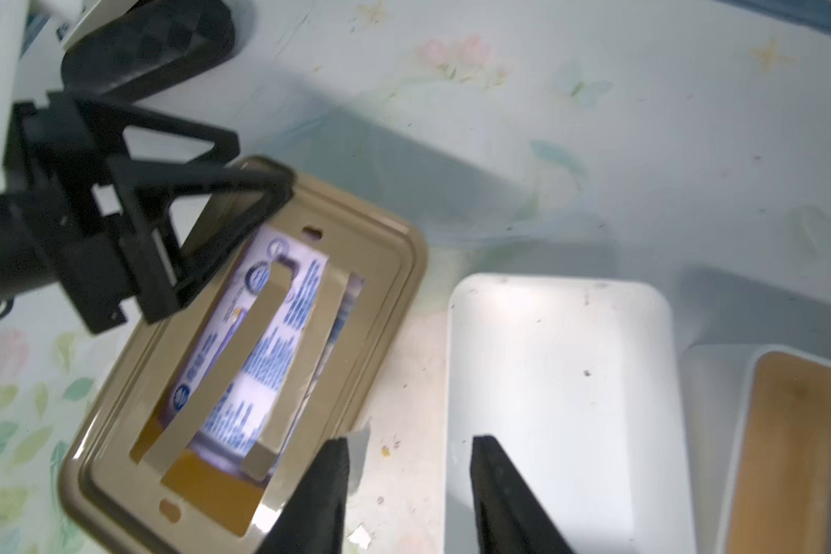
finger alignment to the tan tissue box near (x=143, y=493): 13.3 cm to the left / 9.9 cm down
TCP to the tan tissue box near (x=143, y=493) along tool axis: 4.7 cm
